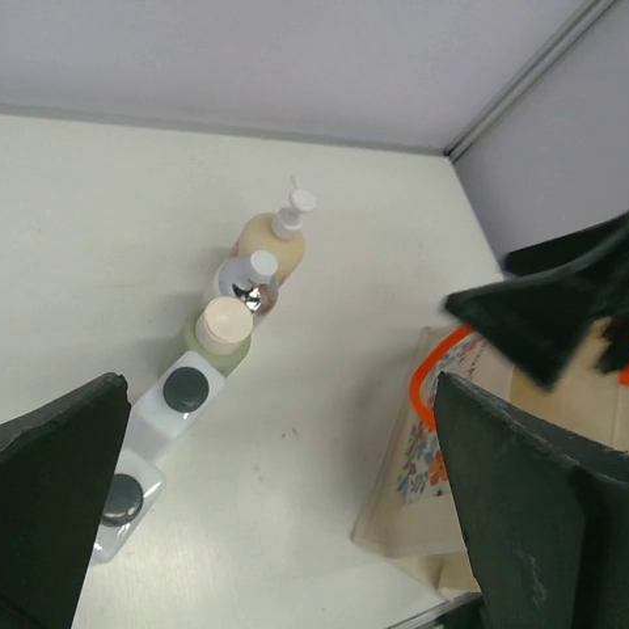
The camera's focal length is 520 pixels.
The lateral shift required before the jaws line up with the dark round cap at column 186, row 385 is 8 centimeters to the left.
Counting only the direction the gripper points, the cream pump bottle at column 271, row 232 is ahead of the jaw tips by 36 centimeters.
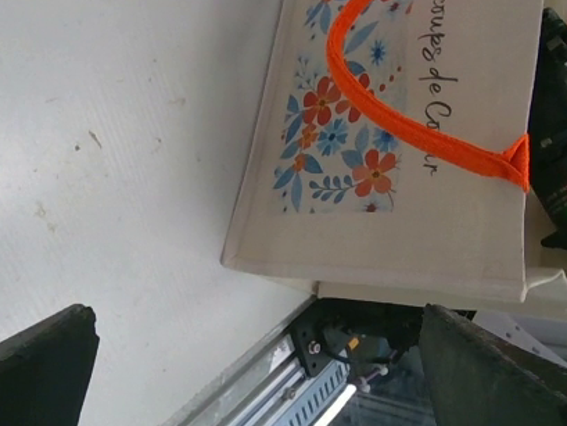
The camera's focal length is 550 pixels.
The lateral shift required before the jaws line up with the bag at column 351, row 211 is 7 centimeters to the right.
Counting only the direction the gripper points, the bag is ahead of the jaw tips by 22 centimeters.
